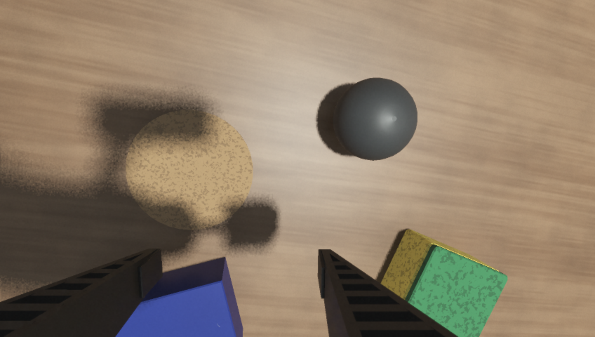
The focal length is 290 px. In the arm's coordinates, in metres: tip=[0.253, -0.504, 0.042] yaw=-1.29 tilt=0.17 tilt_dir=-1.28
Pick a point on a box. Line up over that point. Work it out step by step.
Box: at (189, 305)
Going straight down, the gripper lands at: (241, 218)
Error right in the picture ≈ -0.034 m
Error up in the picture ≈ -0.045 m
Picture right, in the arm's axes = (cos(yaw), sin(yaw)) = (cos(-1.29), sin(-1.29)) = (0.277, -0.961)
Picture up, in the arm's axes = (-sin(yaw), cos(yaw)) = (0.961, 0.277)
Move = error right × picture right + error up × picture up = -0.034 × (0.277, -0.961) + (-0.045) × (0.961, 0.277) = (-0.053, 0.020) m
Target = tip + move = (0.253, -0.504) + (-0.053, 0.020) = (0.200, -0.484) m
Length of the move = √((-0.053)² + 0.020²) = 0.057 m
Already lined up (within 0.02 m)? 0.057 ≥ 0.02, so no
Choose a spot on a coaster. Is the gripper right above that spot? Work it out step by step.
Coaster: at (189, 169)
Going straight down, the gripper lands at: (241, 218)
Error right in the picture ≈ -0.036 m
Error up in the picture ≈ 0.040 m
Picture right, in the arm's axes = (cos(yaw), sin(yaw)) = (cos(-1.29), sin(-1.29)) = (0.277, -0.961)
Picture up, in the arm's axes = (-sin(yaw), cos(yaw)) = (0.961, 0.277)
Move = error right × picture right + error up × picture up = -0.036 × (0.277, -0.961) + 0.040 × (0.961, 0.277) = (0.028, 0.046) m
Target = tip + move = (0.253, -0.504) + (0.028, 0.046) = (0.281, -0.458) m
Length of the move = √(0.028² + 0.046²) = 0.054 m
Lined up (within 0.02 m)? 0.054 ≥ 0.02, so no
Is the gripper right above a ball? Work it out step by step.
Ball: at (375, 119)
Going straight down, the gripper lands at: (241, 218)
Error right in the picture ≈ 0.081 m
Error up in the picture ≈ 0.075 m
Picture right, in the arm's axes = (cos(yaw), sin(yaw)) = (cos(-1.29), sin(-1.29)) = (0.277, -0.961)
Picture up, in the arm's axes = (-sin(yaw), cos(yaw)) = (0.961, 0.277)
Move = error right × picture right + error up × picture up = 0.081 × (0.277, -0.961) + 0.075 × (0.961, 0.277) = (0.095, -0.057) m
Target = tip + move = (0.253, -0.504) + (0.095, -0.057) = (0.348, -0.561) m
Length of the move = √(0.095² + (-0.057)²) = 0.111 m
Lined up (within 0.02 m)? 0.111 ≥ 0.02, so no
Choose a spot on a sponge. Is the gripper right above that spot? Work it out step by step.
Sponge: at (444, 283)
Going straight down, the gripper lands at: (241, 218)
Error right in the picture ≈ 0.149 m
Error up in the picture ≈ -0.045 m
Picture right, in the arm's axes = (cos(yaw), sin(yaw)) = (cos(-1.29), sin(-1.29)) = (0.277, -0.961)
Picture up, in the arm's axes = (-sin(yaw), cos(yaw)) = (0.961, 0.277)
Move = error right × picture right + error up × picture up = 0.149 × (0.277, -0.961) + (-0.045) × (0.961, 0.277) = (-0.002, -0.156) m
Target = tip + move = (0.253, -0.504) + (-0.002, -0.156) = (0.251, -0.660) m
Length of the move = √((-0.002)² + (-0.156)²) = 0.156 m
Lined up (within 0.02 m)? 0.156 ≥ 0.02, so no
